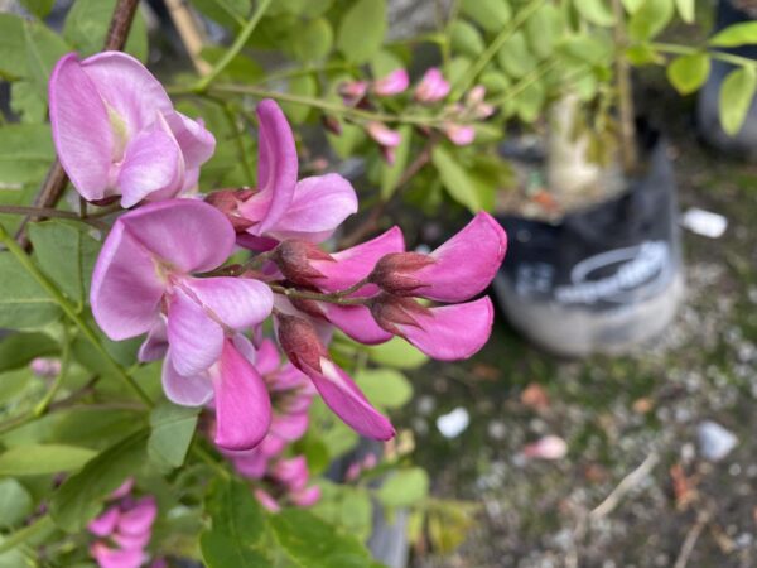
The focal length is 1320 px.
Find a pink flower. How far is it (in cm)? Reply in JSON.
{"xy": [186, 311], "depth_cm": 17.9}
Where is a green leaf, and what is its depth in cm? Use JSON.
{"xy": [97, 482], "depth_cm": 23.0}
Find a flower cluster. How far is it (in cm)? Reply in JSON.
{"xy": [274, 280], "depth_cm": 19.3}
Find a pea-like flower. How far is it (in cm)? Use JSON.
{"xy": [123, 131], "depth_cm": 18.8}
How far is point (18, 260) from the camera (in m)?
0.216
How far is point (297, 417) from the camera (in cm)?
26.5
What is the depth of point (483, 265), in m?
0.179
